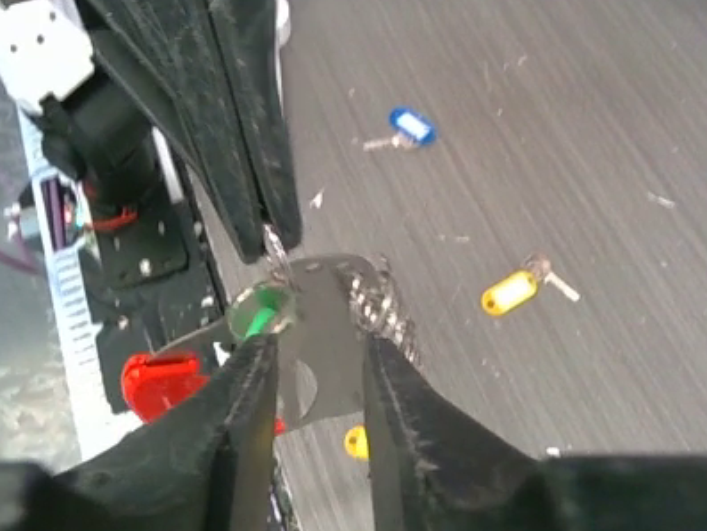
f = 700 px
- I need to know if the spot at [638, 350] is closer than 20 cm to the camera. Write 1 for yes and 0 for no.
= 0
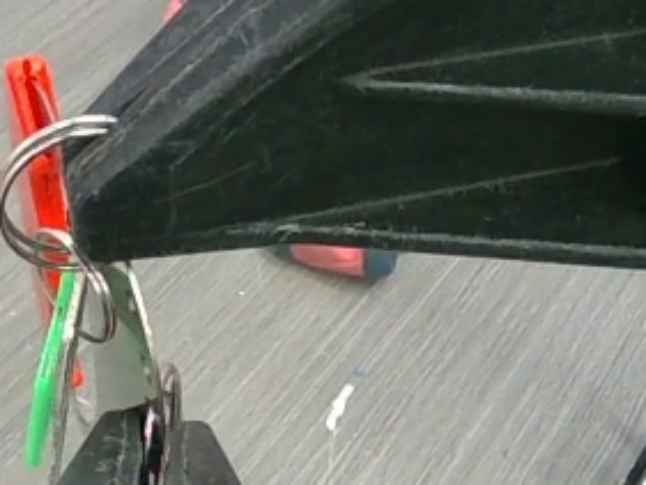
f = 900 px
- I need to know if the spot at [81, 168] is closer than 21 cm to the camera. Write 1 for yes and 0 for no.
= 1
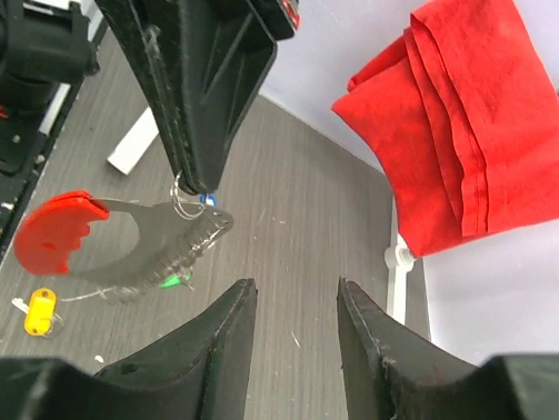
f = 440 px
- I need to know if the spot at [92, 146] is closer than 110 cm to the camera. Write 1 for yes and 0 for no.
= 1
